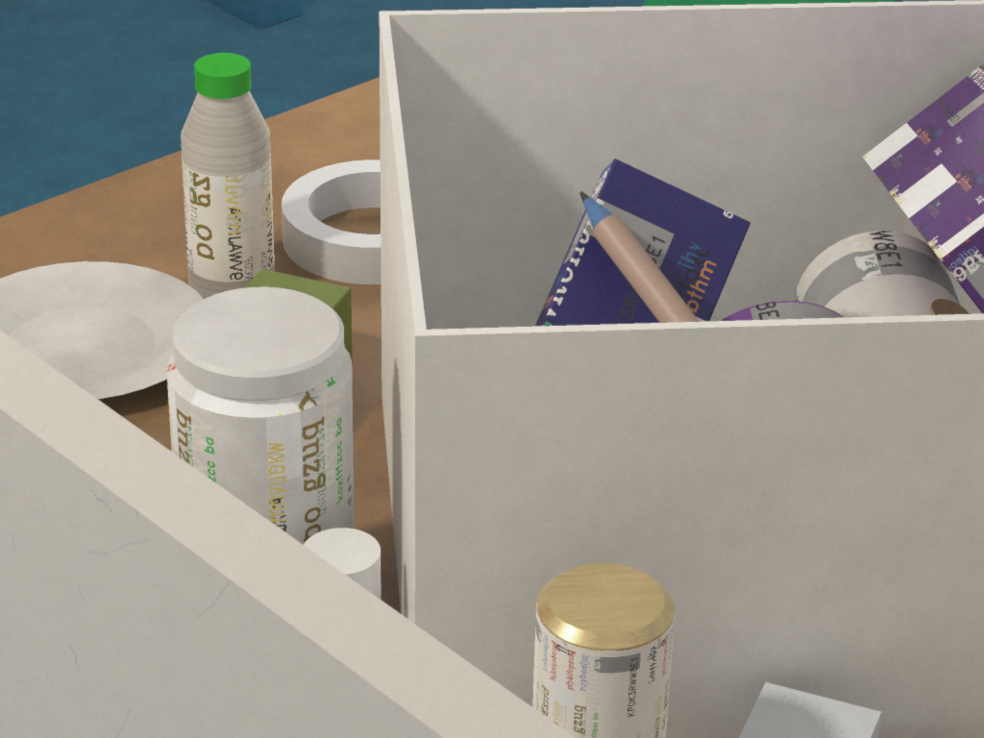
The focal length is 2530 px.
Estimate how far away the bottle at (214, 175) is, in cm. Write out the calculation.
Actual span ≈ 4.7 cm
Edges: (182, 177), (270, 173)
Span in the image = √((270 − 182)² + (177 − 173)²) = 88 px
Distance = focal length × actual span / span in the image = 2530 × 4.7 / 88 = 135.1 cm
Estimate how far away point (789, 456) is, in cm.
100.9
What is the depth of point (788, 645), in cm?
106.0
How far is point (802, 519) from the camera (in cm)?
102.6
